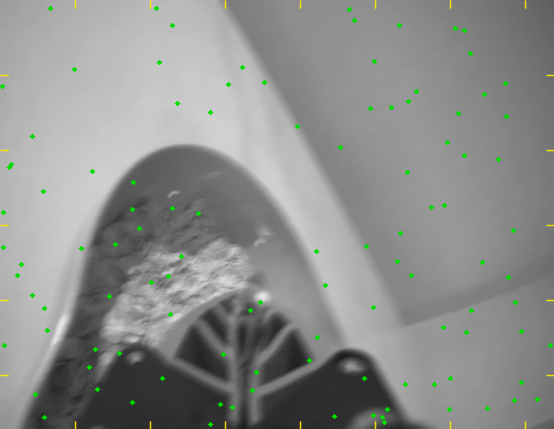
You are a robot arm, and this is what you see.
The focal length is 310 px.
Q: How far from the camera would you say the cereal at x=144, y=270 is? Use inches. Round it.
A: Roughly 5in
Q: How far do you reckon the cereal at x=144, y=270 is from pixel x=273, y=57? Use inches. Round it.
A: Roughly 31in
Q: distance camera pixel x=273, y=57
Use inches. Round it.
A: Roughly 31in
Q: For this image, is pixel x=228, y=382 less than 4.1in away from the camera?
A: Yes
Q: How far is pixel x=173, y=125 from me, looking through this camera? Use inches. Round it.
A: Roughly 9in
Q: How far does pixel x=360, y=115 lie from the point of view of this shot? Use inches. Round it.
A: Roughly 34in
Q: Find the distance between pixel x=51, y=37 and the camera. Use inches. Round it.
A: Roughly 6in
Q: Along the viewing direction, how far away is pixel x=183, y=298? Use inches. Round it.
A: Roughly 6in
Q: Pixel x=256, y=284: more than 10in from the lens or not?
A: No
